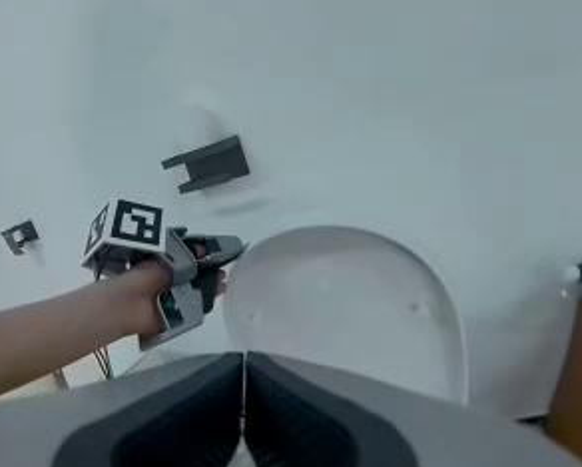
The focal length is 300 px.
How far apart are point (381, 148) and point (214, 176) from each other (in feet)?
1.209

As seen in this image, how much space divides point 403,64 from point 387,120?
11.1 centimetres

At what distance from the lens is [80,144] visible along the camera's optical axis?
782 millimetres

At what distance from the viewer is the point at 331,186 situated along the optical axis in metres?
0.653

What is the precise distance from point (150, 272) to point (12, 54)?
1.169 m

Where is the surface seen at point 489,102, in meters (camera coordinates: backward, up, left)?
(-0.503, 0.237, -0.383)

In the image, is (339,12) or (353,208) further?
(353,208)

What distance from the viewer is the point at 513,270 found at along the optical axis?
0.627 m

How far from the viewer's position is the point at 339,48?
20.71 inches

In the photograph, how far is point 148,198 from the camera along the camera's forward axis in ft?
2.617

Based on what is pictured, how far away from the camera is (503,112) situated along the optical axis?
503 millimetres

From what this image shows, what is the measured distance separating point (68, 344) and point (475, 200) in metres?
0.700

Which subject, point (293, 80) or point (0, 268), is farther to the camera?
point (0, 268)

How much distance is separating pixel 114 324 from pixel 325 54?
0.574 m

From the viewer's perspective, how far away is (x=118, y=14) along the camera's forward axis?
0.576m

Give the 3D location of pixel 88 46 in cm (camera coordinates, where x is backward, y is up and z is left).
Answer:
(-63.0, 52.2, 55.3)

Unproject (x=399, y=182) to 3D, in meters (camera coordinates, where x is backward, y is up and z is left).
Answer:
(-0.614, 0.103, -0.227)

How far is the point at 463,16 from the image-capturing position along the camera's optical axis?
447 mm

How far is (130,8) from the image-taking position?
0.564 m

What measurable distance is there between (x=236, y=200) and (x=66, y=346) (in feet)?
1.841

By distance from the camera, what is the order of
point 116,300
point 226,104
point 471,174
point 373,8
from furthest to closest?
point 226,104 → point 471,174 → point 373,8 → point 116,300

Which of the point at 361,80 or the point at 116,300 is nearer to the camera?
the point at 116,300

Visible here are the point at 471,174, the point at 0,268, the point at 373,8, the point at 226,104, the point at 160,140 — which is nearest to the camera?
the point at 373,8
